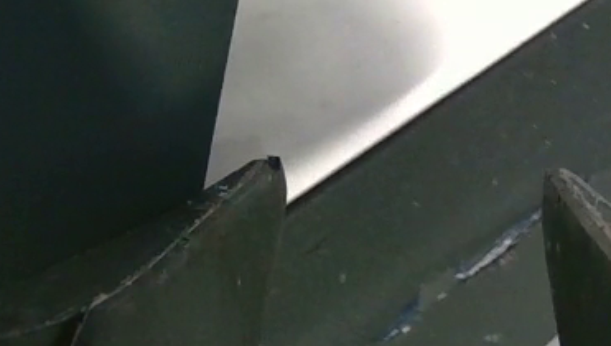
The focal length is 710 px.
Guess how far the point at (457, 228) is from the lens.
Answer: 21.1 centimetres
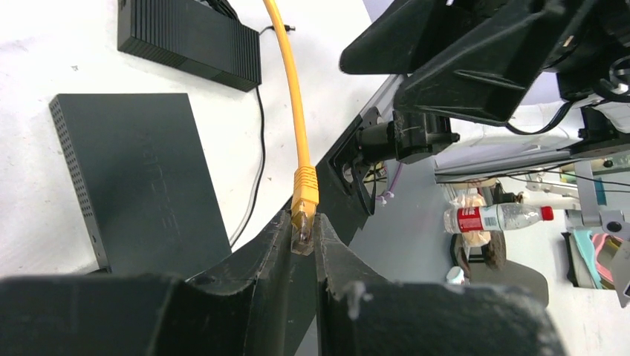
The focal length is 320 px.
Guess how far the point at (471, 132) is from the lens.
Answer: 45.1 centimetres
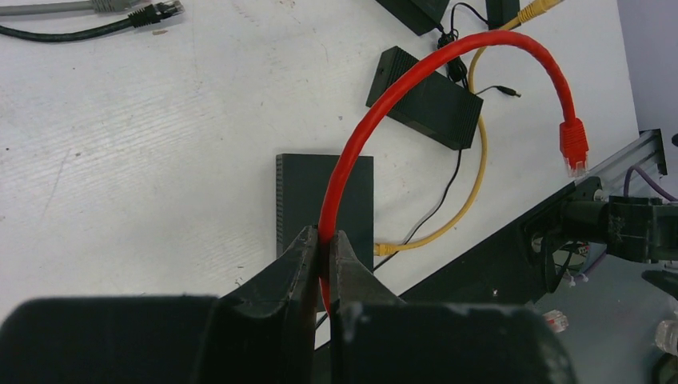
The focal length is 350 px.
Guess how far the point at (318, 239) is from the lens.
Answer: 13.4 centimetres
